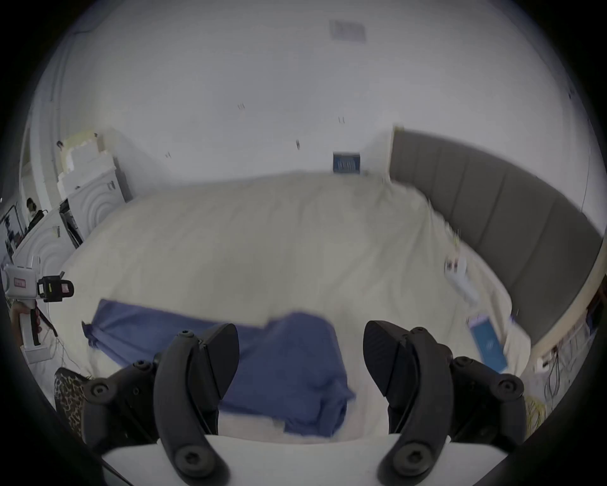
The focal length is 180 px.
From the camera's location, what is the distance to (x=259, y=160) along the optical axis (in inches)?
41.89

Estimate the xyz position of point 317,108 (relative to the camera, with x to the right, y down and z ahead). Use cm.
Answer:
(8.0, -80.1, 87.4)

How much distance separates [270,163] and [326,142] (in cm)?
38.1

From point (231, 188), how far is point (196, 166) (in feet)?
1.633

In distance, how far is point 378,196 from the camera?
2.257 ft

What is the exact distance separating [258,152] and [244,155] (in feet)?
0.323

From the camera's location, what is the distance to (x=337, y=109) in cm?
87.3

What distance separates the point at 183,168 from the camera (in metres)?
1.061

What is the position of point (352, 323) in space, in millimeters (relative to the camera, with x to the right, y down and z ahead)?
(88, 144, 297)

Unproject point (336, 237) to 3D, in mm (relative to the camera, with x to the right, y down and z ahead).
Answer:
(90, -18, 492)

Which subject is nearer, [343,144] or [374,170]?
[343,144]

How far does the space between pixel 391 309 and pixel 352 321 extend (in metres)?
0.085

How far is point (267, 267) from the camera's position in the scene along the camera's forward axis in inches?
16.33

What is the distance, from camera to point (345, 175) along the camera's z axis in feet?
3.179

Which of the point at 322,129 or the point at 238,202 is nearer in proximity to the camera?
the point at 238,202

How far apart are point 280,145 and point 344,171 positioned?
17.56 inches

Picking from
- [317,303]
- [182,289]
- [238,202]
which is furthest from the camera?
[238,202]

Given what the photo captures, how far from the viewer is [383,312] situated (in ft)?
1.004

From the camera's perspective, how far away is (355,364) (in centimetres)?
23.8

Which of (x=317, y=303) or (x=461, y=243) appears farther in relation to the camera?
(x=461, y=243)

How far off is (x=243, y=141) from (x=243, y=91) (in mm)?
333

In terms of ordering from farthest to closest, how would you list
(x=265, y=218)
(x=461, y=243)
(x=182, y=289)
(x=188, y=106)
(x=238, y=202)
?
(x=188, y=106) → (x=238, y=202) → (x=265, y=218) → (x=461, y=243) → (x=182, y=289)

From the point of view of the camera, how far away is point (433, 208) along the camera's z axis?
1.891ft
